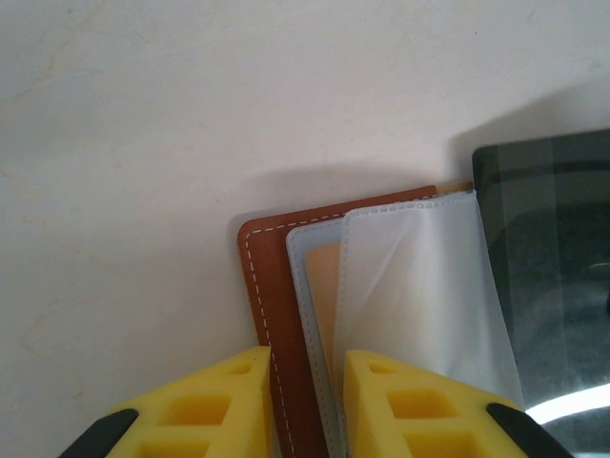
How far does the hand need to go straight ahead to be even with the milky translucent sleeve seen at (418, 296)? Report lengths in cm. Tell me briefly.
Answer:
Close to 1.2cm.
how far should the hand go to the side and up or down to be in front of the milky translucent sleeve seen at (418, 296)
Report lengths in cm. Answer in a sentence.
Answer:
Move 2.8cm right and 1.3cm up.
